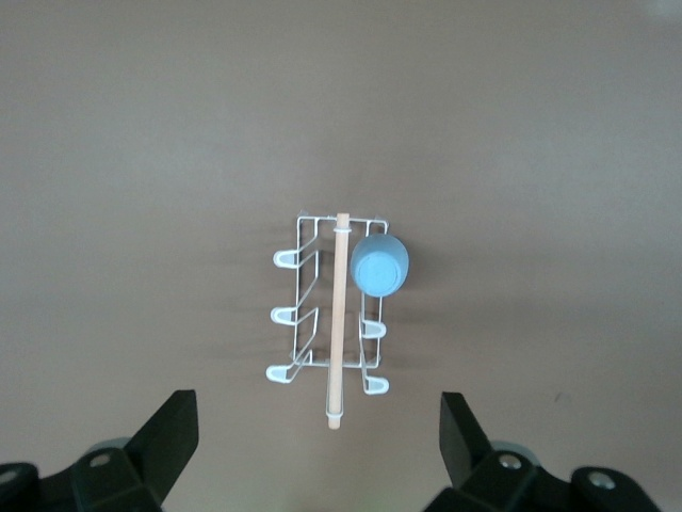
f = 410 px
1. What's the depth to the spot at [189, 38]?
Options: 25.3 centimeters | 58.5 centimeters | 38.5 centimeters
58.5 centimeters
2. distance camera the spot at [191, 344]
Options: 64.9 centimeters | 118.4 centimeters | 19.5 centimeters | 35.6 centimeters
64.9 centimeters
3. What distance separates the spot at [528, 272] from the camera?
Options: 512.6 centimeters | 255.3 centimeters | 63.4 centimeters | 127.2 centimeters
63.4 centimeters
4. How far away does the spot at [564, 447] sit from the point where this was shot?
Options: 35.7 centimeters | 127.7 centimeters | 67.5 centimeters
67.5 centimeters
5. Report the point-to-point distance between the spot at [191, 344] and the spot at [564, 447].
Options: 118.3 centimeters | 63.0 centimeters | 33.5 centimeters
63.0 centimeters
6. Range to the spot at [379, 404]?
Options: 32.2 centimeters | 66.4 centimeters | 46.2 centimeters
66.4 centimeters
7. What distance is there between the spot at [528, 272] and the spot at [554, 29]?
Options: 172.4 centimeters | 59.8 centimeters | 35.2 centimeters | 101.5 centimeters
35.2 centimeters
